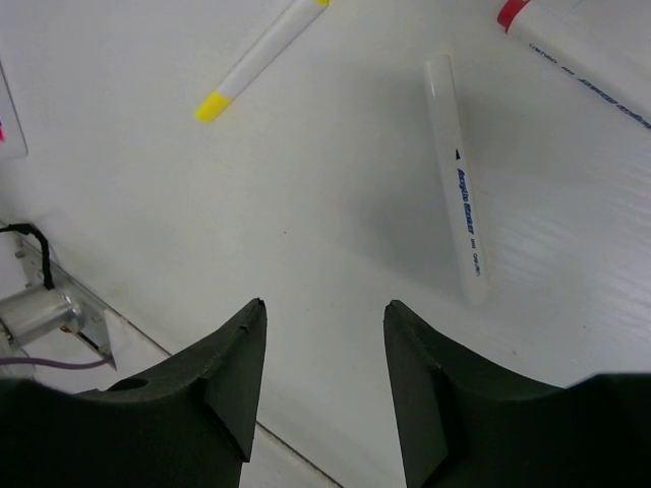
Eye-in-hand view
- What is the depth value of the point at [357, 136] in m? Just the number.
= 0.216
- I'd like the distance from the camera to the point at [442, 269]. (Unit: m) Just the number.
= 0.220
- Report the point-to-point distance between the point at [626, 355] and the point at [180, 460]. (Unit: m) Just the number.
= 0.204
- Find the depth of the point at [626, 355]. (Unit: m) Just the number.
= 0.186
